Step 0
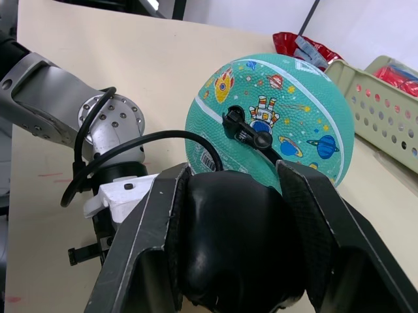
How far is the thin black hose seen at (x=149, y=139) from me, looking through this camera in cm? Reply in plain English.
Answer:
That's 19.6 centimeters.
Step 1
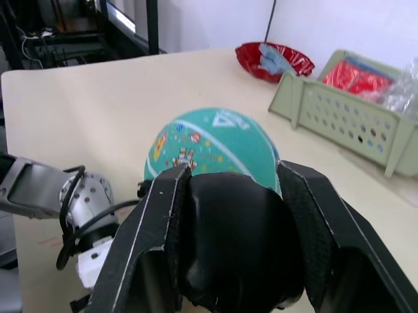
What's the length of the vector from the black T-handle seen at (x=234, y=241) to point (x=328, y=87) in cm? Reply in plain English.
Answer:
Just about 48.3 centimeters.
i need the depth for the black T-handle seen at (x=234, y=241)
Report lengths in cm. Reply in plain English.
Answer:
It's roughly 6.8 centimeters from the lens.
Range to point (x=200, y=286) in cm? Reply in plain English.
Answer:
I'd say 6.3 centimeters.
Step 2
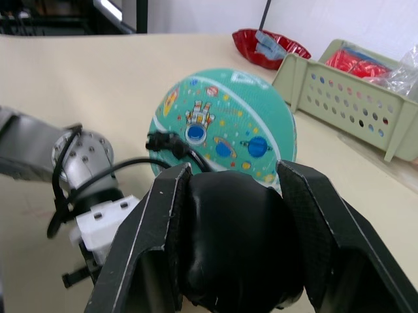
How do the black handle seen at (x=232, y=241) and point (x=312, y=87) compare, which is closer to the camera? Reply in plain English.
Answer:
Closer: the black handle seen at (x=232, y=241)
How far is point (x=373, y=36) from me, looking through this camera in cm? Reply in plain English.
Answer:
70.3 centimeters or so.
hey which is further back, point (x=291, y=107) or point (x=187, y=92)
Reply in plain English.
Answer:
It's point (x=291, y=107).
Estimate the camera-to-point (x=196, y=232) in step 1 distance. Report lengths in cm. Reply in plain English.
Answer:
Estimated at 6.8 centimeters.
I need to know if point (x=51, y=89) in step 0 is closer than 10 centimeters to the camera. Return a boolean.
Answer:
false
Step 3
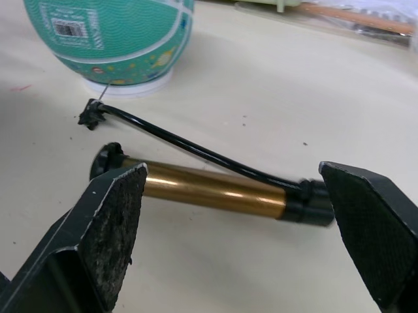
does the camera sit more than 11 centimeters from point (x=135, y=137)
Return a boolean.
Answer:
true
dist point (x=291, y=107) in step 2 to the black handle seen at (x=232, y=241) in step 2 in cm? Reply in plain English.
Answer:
Straight line: 52.3 centimeters.
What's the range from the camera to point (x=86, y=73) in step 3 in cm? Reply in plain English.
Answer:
25.8 centimeters or so.
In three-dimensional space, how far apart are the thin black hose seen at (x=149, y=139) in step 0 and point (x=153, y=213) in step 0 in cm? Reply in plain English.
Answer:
Roughly 13.6 centimeters.
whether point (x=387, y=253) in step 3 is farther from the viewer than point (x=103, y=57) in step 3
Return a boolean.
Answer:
false
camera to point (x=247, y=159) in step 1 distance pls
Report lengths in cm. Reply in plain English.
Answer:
About 27.0 centimeters from the camera.
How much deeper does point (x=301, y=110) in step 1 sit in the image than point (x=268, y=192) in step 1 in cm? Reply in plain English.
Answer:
My estimate is 45.5 centimeters.
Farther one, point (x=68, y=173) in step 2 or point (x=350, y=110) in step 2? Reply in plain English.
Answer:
That would be point (x=350, y=110) in step 2.
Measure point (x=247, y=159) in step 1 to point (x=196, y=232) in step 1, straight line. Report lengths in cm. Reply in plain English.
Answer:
Around 20.6 centimeters, point to point.
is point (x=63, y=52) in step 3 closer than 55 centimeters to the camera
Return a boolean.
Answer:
true
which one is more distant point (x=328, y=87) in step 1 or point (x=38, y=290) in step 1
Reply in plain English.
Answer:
Point (x=328, y=87) in step 1 is further.
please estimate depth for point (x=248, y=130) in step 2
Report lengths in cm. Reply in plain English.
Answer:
23.6 centimeters, roughly.
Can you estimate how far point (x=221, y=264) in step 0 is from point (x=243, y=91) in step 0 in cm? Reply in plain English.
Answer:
roughly 17.0 centimeters
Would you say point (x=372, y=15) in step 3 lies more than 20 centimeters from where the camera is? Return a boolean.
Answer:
true
